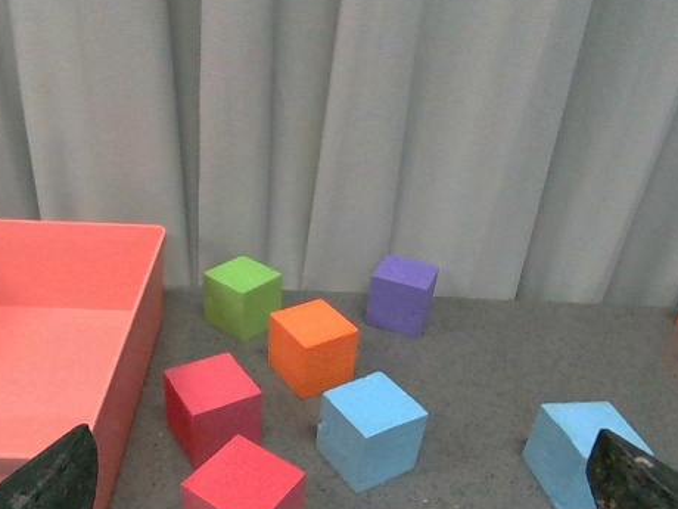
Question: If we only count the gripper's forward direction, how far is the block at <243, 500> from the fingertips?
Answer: The block at <243, 500> lies ahead of the gripper tips, along the gripper axis, by 19.2 cm.

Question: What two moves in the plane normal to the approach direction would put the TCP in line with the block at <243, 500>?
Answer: In the plane normal to the approach direction, the tool must move to align with the block at <243, 500> by 3.5 cm to the left and 20.6 cm down.

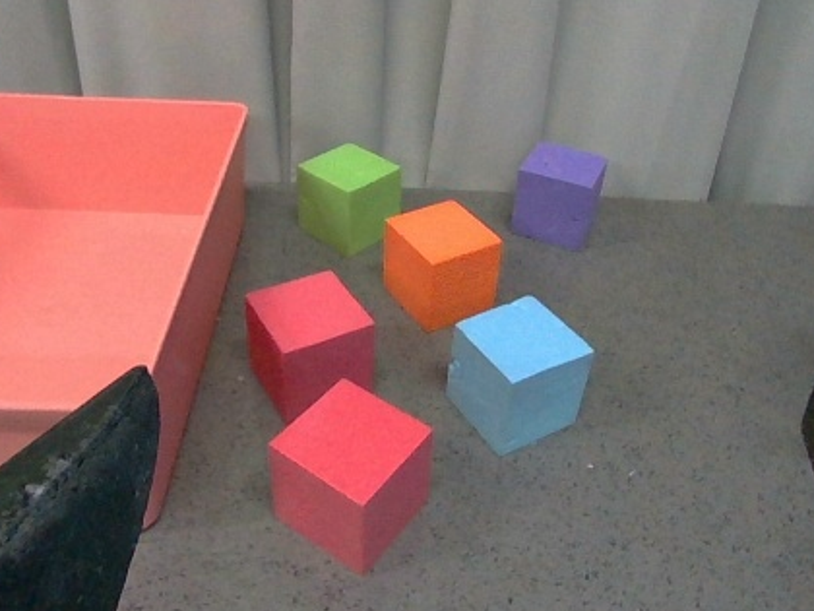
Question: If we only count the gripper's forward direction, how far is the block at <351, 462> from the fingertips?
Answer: The block at <351, 462> lies ahead of the gripper tips, along the gripper axis, by 19.4 cm.

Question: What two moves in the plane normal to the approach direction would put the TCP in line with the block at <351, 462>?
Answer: In the plane normal to the approach direction, the tool must move to align with the block at <351, 462> by 3.5 cm to the left and 20.5 cm down.

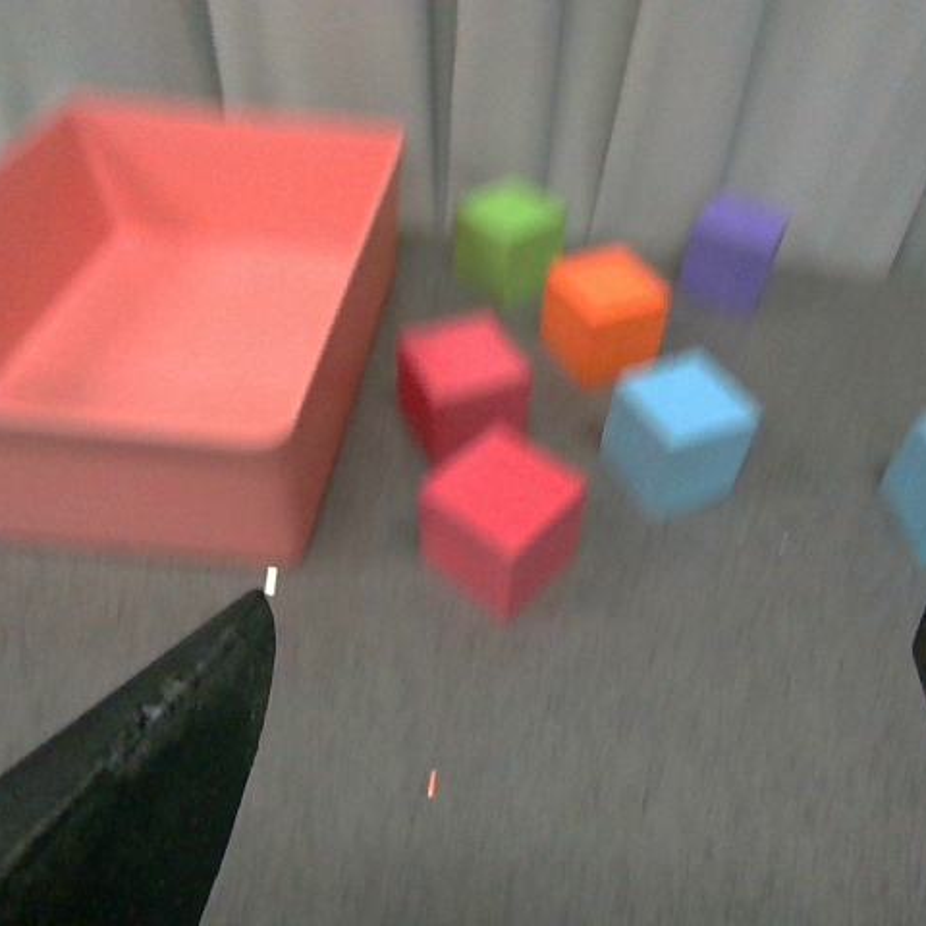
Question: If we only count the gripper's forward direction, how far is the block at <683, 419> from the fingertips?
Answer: The block at <683, 419> lies ahead of the gripper tips, along the gripper axis, by 29.2 cm.

